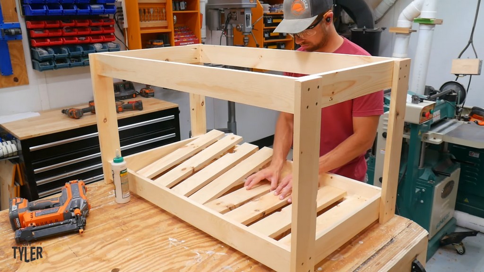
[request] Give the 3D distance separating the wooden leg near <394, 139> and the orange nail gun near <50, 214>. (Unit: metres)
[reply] 1.20 metres.
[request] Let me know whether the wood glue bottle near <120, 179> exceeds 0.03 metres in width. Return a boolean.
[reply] True
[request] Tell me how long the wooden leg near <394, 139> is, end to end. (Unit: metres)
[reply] 0.54 metres.
